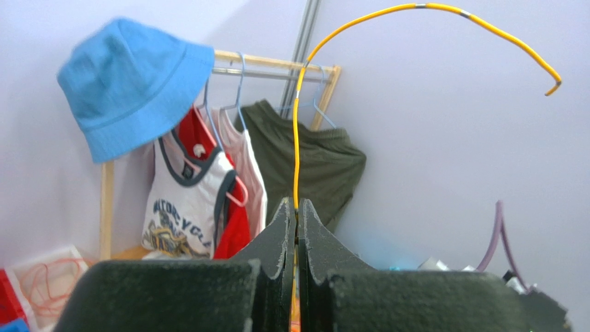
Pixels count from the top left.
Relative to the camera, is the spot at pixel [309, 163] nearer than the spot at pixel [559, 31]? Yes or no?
no
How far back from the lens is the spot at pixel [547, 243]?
~63.8 cm
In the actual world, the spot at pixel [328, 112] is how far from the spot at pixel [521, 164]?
~51.8 cm
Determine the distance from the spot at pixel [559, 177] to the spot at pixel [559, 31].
~28.6 cm
